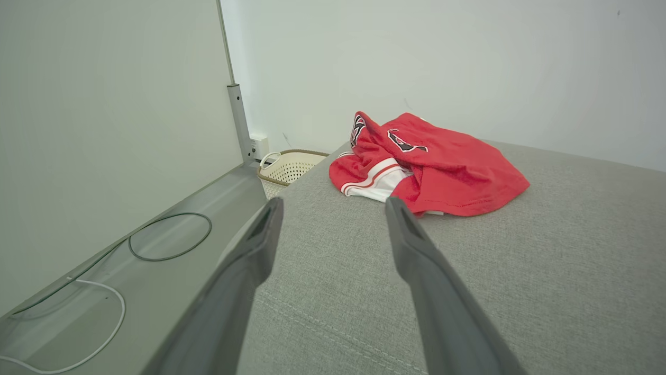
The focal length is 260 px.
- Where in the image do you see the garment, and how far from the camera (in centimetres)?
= (x=432, y=165), 31.3 cm
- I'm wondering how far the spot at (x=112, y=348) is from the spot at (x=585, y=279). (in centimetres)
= 72.8
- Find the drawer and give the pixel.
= Not visible.
